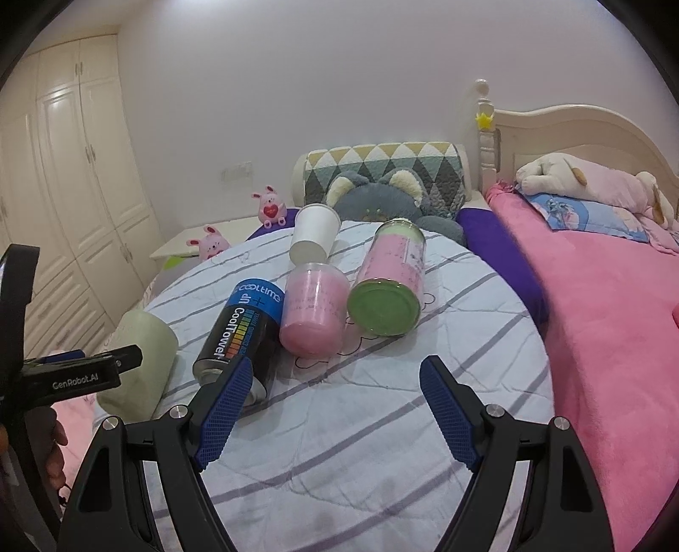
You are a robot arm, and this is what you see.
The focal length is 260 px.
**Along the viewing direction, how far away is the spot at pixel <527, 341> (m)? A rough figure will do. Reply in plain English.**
Relative to the camera, the spot at pixel <527, 341> sits at a depth of 0.20 meters.

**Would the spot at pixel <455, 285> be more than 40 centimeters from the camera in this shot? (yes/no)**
No.

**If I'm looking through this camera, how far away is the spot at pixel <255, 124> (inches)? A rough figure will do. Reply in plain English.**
The z-distance from the camera to the spot at pixel <255, 124> is 44 inches.

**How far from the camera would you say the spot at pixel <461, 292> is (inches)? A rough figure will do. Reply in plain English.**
Along the camera's viewing axis, the spot at pixel <461, 292> is 11 inches out.

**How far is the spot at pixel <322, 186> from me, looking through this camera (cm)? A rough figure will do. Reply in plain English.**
The spot at pixel <322, 186> lies at roughly 104 centimeters from the camera.

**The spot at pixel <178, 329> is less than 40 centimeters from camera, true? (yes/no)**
Yes.

